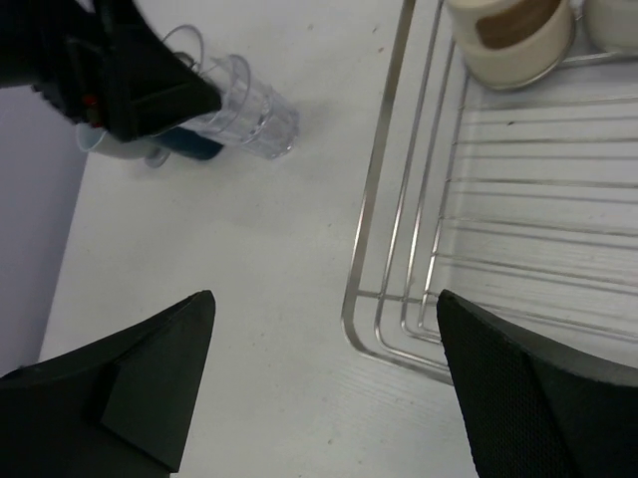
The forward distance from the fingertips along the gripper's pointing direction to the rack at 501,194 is 6 in.
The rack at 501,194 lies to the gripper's right.
